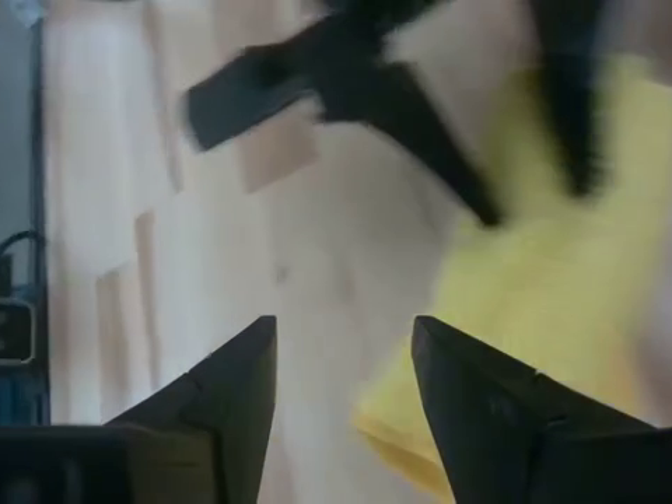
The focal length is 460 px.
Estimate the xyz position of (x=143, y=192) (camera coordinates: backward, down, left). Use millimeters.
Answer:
(-288, -39, 126)

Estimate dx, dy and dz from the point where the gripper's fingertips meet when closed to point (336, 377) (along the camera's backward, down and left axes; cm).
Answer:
(-8.8, 3.5, 0.2)

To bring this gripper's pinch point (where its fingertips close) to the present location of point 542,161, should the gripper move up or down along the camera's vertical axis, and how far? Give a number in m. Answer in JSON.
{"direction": "up", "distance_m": 0.053}

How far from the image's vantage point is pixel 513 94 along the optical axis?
188 millimetres

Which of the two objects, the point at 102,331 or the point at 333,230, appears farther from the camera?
the point at 102,331

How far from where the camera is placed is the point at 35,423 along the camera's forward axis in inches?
11.36

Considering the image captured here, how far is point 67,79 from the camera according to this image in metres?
0.37

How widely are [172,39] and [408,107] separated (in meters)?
0.24

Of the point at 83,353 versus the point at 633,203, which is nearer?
the point at 633,203

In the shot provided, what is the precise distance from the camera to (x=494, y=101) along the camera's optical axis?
19.1cm

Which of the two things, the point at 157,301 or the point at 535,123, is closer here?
the point at 535,123

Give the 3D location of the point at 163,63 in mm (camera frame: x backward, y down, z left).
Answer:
(-308, -131, 121)

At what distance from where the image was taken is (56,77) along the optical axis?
0.38m

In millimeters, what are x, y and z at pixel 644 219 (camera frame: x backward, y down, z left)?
(-158, -11, -102)

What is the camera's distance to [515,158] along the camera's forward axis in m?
0.18

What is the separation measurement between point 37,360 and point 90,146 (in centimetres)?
15.9

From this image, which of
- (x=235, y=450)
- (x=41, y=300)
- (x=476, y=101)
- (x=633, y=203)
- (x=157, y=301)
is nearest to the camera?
(x=235, y=450)

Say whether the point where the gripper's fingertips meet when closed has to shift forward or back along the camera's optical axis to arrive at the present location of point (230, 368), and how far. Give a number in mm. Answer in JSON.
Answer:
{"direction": "back", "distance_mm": 35}

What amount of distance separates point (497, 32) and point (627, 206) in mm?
91

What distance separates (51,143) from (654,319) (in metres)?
0.41

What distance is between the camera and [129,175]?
298 mm

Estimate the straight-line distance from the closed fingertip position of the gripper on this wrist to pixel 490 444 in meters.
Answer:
0.04

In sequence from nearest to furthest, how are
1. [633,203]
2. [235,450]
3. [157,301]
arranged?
[235,450] < [633,203] < [157,301]

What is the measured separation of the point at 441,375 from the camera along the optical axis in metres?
0.09

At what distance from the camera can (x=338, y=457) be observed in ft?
0.62

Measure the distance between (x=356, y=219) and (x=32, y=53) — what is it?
15.69 inches

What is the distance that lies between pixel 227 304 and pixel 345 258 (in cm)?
7.0
